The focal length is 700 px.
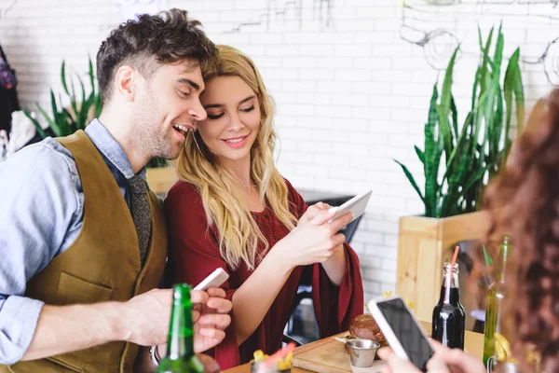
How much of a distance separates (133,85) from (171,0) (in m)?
4.00

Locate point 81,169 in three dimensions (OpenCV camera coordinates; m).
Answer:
(-0.53, -0.05, 1.89)

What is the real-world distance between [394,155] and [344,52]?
0.82m

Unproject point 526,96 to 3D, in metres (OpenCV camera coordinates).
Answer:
(1.51, -0.55, 4.31)

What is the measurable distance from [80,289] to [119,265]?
0.13 metres

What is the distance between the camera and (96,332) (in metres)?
1.71

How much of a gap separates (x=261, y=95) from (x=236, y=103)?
0.17 m

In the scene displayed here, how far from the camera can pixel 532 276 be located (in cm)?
102

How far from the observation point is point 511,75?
4160 mm

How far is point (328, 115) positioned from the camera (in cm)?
514

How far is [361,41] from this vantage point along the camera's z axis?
4930mm

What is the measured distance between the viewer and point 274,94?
5406 millimetres

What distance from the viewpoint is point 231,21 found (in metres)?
5.56

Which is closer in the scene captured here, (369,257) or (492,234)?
(492,234)

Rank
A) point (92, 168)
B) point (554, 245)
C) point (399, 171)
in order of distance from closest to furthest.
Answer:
point (554, 245)
point (92, 168)
point (399, 171)

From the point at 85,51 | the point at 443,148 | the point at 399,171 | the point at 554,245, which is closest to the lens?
the point at 554,245

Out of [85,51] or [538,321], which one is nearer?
[538,321]

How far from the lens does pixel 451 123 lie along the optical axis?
15.1 feet

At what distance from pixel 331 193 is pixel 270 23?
1.39m

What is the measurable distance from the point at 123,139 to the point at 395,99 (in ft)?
9.98

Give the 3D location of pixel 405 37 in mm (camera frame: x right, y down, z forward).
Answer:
(847, -997, 4730)

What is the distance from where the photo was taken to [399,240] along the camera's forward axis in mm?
3852

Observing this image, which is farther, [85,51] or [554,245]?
[85,51]
